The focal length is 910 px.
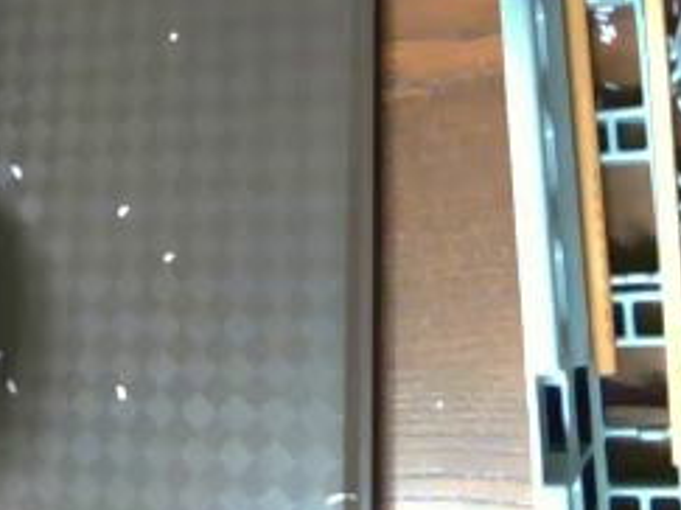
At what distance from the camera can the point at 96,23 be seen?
41.7 cm

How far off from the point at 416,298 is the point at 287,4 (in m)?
0.139

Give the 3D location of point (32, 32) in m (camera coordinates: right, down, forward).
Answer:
(-0.148, -0.108, 0.427)

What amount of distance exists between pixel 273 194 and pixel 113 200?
0.253ft

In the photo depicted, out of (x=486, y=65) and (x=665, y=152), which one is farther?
(x=486, y=65)

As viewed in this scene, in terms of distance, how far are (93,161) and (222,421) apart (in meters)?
0.131

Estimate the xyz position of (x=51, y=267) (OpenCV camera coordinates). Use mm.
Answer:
(-132, 5, 417)

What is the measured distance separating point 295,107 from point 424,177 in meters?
0.064

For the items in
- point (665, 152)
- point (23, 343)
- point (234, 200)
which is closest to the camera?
point (665, 152)

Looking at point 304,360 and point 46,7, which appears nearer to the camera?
point 304,360

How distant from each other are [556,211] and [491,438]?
0.389 ft

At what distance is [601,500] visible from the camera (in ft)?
1.076

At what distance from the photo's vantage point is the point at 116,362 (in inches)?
15.93

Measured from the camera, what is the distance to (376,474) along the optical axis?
371 millimetres

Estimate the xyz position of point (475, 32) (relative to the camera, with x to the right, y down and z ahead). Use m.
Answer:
(0.055, -0.092, 0.367)

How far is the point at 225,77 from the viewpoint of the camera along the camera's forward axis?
0.396 meters

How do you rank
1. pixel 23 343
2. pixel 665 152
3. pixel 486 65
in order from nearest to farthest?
pixel 665 152 < pixel 486 65 < pixel 23 343

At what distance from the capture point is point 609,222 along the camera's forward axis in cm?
34.4

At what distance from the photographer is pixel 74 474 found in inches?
16.07

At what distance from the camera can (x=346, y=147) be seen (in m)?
0.379

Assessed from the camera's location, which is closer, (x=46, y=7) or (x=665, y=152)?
(x=665, y=152)

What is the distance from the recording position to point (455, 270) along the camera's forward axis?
36.6cm

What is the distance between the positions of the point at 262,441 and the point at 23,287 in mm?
134
